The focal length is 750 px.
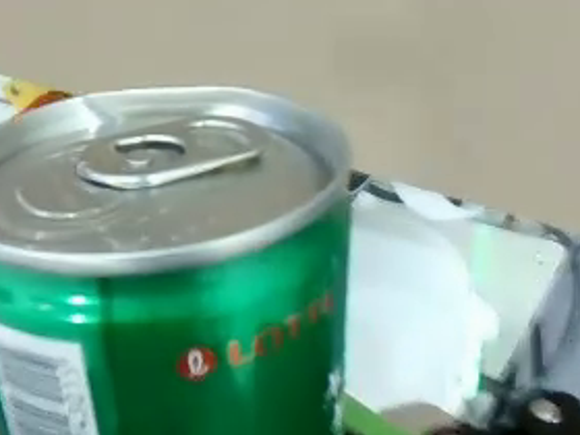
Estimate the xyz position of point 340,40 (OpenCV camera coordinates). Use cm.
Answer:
(2.3, -7.7, 32.3)

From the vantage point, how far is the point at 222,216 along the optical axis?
82 mm

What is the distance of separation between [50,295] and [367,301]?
0.39 meters

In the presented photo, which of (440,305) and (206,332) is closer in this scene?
(206,332)

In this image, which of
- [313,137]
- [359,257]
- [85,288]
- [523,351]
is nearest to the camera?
[85,288]

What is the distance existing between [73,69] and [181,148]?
285mm

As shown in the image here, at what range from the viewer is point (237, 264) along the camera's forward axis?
3.05 inches

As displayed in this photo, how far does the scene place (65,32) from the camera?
34.6 cm

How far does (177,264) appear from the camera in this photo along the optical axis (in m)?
0.07

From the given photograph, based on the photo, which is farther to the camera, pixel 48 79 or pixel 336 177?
pixel 48 79

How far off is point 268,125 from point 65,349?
0.142ft

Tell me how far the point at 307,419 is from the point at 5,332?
38mm

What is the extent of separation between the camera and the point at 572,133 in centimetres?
32.7

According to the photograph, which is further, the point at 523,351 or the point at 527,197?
the point at 523,351

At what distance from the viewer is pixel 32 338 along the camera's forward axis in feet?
0.25

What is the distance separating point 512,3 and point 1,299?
0.896ft

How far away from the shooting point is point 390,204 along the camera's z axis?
19.28 inches

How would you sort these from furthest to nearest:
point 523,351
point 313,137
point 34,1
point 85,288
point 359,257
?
point 523,351, point 359,257, point 34,1, point 313,137, point 85,288

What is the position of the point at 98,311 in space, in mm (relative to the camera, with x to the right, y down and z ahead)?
(-19, 10, 75)

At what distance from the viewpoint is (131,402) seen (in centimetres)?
7.9

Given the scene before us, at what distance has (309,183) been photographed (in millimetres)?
90

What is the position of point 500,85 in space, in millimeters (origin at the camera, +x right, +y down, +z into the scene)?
(94, -57, 321)
